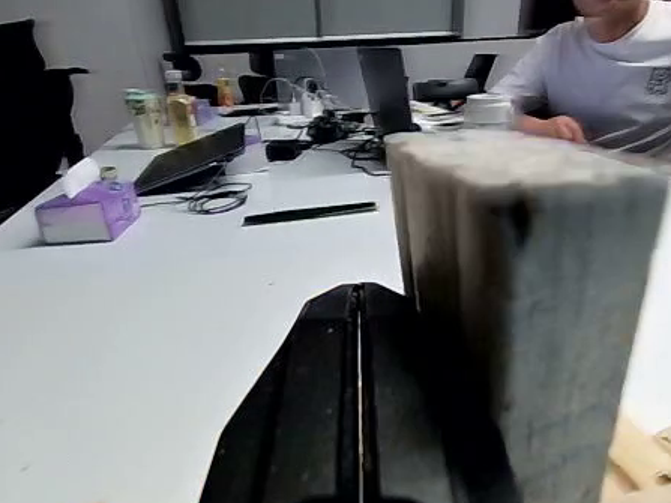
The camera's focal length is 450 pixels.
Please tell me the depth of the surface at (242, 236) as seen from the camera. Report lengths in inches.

The camera is 25.5 in from the surface at (242, 236).

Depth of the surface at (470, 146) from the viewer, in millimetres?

78 mm from the camera.

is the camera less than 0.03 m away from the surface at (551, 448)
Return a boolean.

False

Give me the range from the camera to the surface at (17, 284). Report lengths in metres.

Its depth is about 0.541 m.

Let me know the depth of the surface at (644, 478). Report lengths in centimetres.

Around 25.2 cm.

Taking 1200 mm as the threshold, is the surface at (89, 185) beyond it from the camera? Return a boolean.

False

